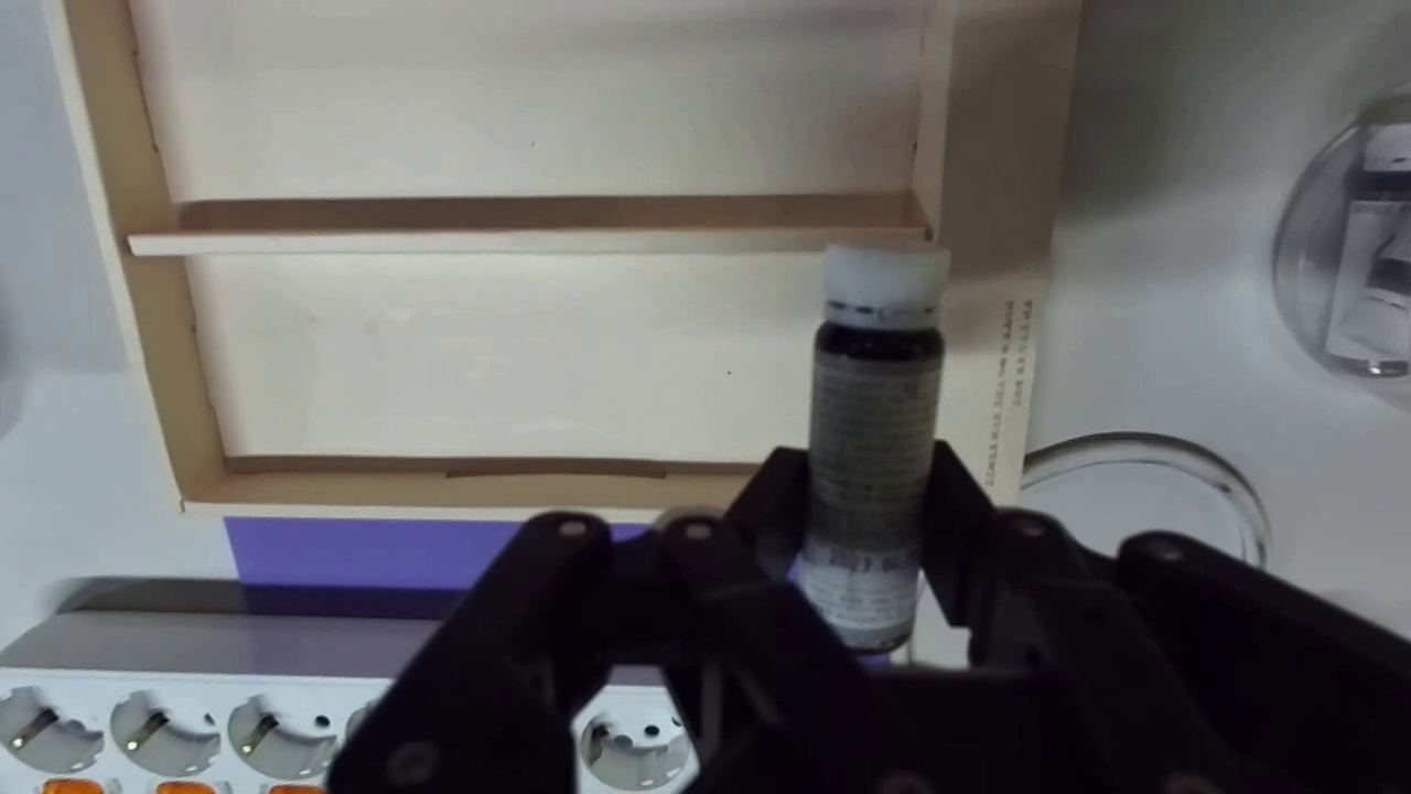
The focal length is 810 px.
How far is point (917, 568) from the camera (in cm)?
16.3
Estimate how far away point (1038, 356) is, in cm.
28.4
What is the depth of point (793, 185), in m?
0.26
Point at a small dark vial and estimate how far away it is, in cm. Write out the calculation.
Pixel: (876, 441)
Opposite edges: (808, 443), (932, 452)
Size in pixels = sqrt((932 - 808)^2 + (452 - 443)^2) = 124 px
True size: about 2.4 cm
Distance from the camera = focal length * true size / size in pixels = 810 * 2.4 / 124 = 15.7 cm
